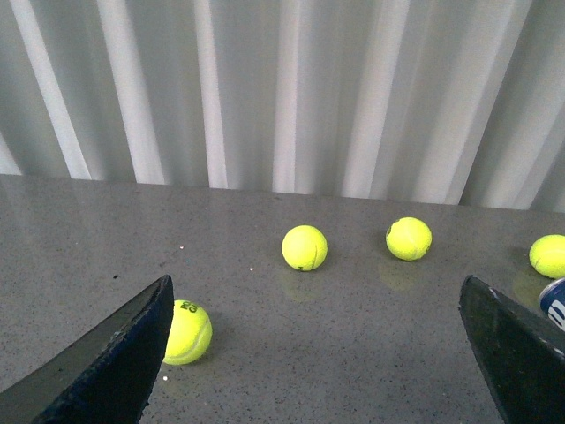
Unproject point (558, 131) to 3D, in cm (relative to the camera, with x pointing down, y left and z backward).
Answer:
(-15.7, -50.4, -63.7)

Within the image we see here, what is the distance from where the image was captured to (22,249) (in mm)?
547

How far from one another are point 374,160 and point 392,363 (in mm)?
409

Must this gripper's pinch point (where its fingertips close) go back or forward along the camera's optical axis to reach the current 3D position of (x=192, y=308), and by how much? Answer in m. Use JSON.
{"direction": "forward", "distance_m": 0.280}

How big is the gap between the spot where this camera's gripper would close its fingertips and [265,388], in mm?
312

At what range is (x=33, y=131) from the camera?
73.0 cm

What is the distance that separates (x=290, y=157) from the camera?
0.706 m

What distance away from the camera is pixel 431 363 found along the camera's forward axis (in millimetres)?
405

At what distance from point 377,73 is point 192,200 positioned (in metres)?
0.417

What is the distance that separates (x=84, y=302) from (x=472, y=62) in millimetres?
706

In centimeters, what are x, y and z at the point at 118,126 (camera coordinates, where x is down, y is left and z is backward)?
(-18.3, 33.2, -71.1)

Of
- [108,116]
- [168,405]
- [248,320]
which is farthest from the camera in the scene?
[108,116]

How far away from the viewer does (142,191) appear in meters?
0.730

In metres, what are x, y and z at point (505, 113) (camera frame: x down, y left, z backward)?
(-0.195, -0.420, -0.656)

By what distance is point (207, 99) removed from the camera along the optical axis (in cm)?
64.5

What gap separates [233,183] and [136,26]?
330mm

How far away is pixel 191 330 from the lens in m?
0.363

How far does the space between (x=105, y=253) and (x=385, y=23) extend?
1.896 feet

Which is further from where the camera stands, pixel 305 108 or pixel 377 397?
pixel 305 108

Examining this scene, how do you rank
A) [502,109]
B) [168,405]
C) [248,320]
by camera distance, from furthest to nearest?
[502,109] → [248,320] → [168,405]

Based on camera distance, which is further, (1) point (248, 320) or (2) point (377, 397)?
(1) point (248, 320)

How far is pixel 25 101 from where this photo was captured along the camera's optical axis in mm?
689

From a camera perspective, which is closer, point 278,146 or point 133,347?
point 133,347

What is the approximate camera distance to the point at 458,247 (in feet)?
1.998

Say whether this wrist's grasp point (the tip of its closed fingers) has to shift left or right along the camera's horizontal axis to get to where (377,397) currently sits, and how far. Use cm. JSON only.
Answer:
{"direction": "right", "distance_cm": 9.1}

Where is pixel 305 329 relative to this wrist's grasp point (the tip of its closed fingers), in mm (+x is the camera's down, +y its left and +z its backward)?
(119, -20, -338)

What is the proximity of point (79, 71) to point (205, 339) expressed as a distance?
56.5cm
